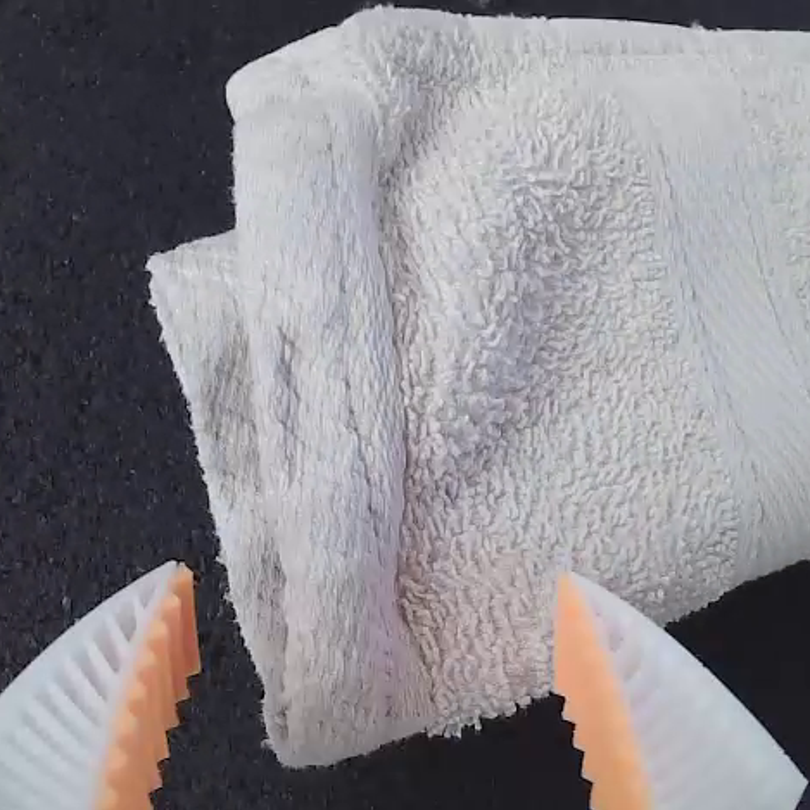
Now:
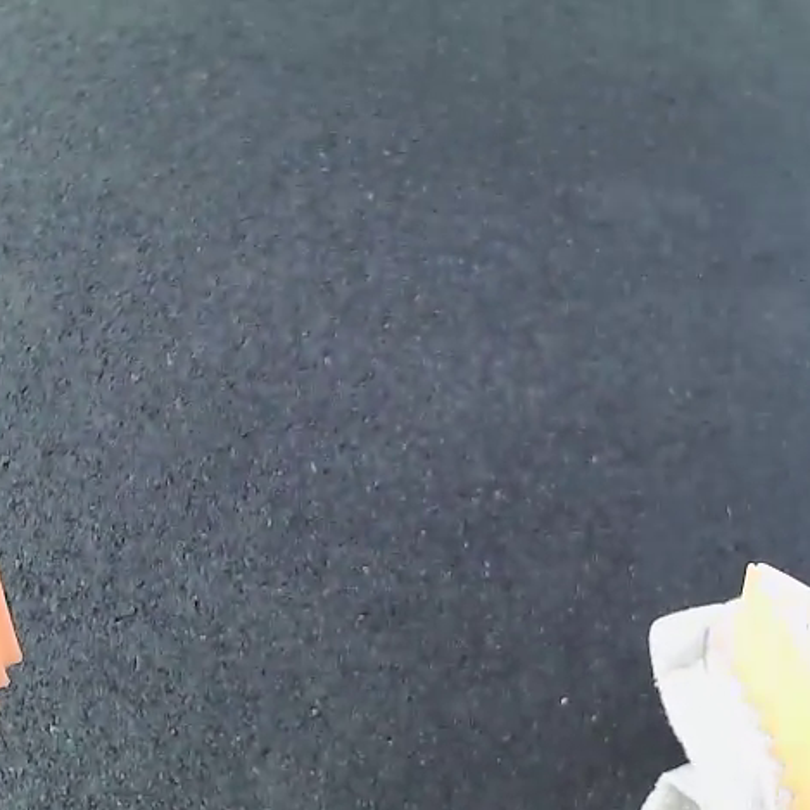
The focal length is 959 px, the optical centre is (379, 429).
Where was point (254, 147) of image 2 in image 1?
out of view
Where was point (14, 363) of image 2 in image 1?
out of view
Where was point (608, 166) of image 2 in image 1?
out of view
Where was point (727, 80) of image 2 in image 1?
out of view
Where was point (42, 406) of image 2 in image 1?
out of view
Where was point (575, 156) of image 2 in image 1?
out of view
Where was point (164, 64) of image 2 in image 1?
out of view
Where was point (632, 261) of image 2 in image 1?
out of view
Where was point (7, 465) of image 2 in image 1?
out of view
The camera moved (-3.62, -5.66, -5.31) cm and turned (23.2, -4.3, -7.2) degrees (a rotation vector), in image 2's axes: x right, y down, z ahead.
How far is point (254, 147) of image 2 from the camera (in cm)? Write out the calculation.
In image 1: out of view, so can't triangulate
Estimated depth ≈ 27.6 cm
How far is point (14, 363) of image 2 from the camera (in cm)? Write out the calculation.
In image 1: out of view, so can't triangulate
Estimated depth ≈ 23.7 cm
